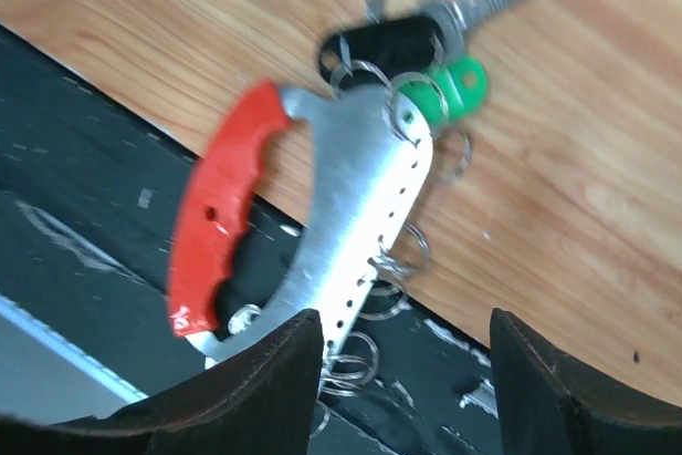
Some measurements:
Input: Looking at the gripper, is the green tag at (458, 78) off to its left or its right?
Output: Right
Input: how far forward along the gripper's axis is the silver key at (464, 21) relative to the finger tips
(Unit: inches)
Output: ~4 inches
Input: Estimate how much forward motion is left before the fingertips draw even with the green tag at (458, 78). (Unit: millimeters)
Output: ~81 millimeters
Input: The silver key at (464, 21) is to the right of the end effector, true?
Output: Yes
